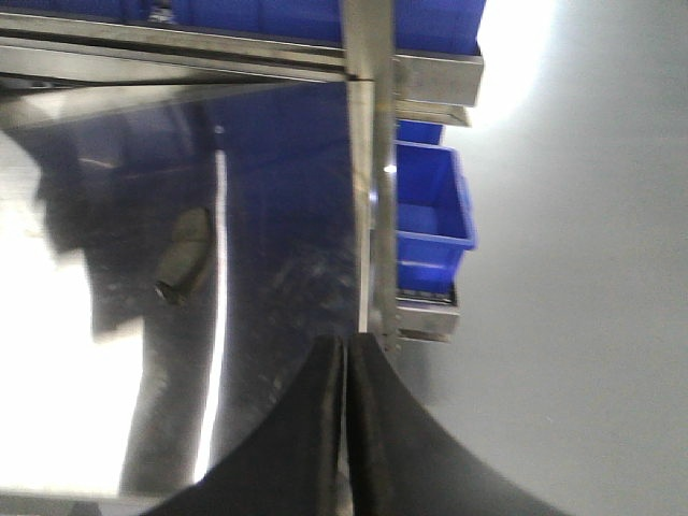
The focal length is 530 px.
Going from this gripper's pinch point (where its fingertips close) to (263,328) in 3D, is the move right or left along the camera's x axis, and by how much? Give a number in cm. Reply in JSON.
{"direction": "left", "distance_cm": 6.3}

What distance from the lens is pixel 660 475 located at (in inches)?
42.97

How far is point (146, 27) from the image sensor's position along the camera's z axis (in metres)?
0.740

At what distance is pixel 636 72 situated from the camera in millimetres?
2315

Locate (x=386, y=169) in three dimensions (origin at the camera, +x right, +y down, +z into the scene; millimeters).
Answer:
(60, -101, 756)

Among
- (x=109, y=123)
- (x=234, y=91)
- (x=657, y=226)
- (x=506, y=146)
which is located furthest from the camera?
(x=506, y=146)

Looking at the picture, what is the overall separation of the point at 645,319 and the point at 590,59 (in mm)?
1494

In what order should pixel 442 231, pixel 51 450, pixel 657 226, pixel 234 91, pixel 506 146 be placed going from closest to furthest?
pixel 51 450 < pixel 234 91 < pixel 442 231 < pixel 657 226 < pixel 506 146

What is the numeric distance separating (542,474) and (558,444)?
81 millimetres

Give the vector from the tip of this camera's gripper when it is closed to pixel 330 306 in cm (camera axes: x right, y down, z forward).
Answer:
(-1.1, 2.4, 30.8)

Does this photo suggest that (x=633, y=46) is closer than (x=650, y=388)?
No

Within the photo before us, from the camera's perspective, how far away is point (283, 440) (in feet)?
0.247

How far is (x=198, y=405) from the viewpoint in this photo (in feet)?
1.213

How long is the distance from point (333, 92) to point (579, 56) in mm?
2150

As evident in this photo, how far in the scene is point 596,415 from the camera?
47.22 inches

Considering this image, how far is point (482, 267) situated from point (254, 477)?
153.8cm

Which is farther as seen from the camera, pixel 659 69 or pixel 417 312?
pixel 659 69

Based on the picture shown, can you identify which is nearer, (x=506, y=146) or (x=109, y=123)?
(x=109, y=123)

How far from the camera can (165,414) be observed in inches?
14.40

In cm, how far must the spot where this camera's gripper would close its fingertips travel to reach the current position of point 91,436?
30.6

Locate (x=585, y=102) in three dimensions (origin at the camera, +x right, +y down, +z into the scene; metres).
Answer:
(0.974, -0.555, 2.164)

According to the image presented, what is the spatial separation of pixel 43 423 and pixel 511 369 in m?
1.130

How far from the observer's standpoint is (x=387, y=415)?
0.271 feet

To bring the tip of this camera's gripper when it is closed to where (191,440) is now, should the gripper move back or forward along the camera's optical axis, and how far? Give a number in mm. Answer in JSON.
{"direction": "forward", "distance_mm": 231}

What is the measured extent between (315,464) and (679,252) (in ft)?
5.817

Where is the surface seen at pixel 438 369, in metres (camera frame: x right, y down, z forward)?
(0.231, 0.318, 1.308)

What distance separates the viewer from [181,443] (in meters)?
0.350
